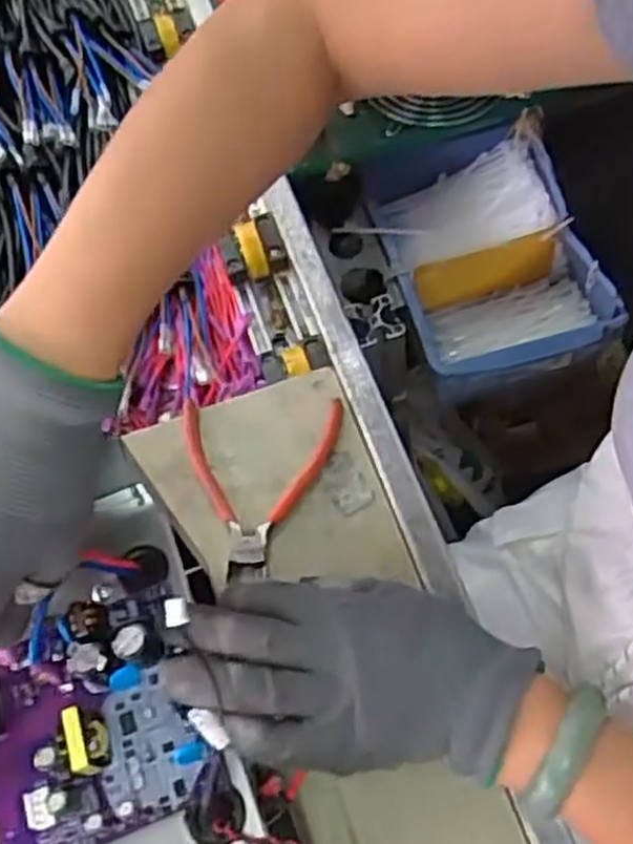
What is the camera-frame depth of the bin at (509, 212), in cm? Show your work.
Edge pixels: (443, 142), (534, 364)
True size parallel to the image plane ≈ 21.1 cm
Apparent size = √((534 − 443)² + (364 − 142)²) = 240 px
Focal length ≈ 840 px
Depth = focal length × true size ÷ apparent size = 840 × 21.1 ÷ 240 = 73.8 cm
